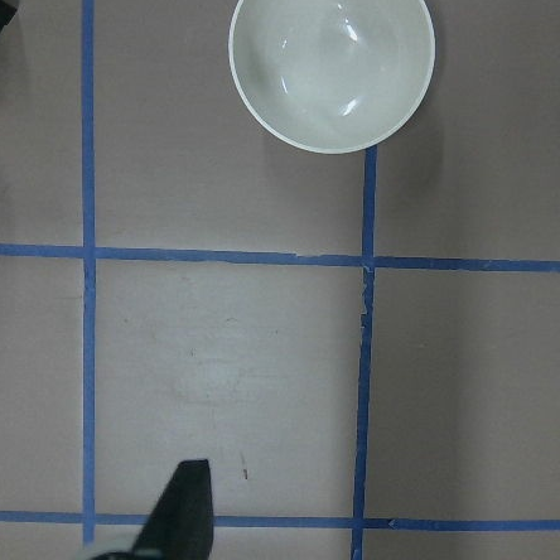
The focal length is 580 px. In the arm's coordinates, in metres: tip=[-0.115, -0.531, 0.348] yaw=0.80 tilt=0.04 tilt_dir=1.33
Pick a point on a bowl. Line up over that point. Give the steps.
Bowl: at (333, 46)
Where the gripper would land: (342, 290)
Offset right in the picture ~ -0.005 m
Offset up in the picture ~ 0.208 m
Picture right, in the arm's axes = (cos(yaw), sin(yaw)) = (cos(0.80), sin(0.80)) = (0.697, 0.717)
Picture up, in the arm's axes = (-sin(yaw), cos(yaw)) = (-0.717, 0.697)
Move = offset right * picture right + offset up * picture up = -0.005 * (0.697, 0.717) + 0.208 * (-0.717, 0.697) = (-0.153, 0.141) m
Target = tip + move = (-0.115, -0.531) + (-0.153, 0.141) = (-0.268, -0.390) m
Distance to move = sqrt((-0.153)**2 + 0.141**2) = 0.208 m
Lined up before moving (within 0.02 m)? 0.208 >= 0.02, so no
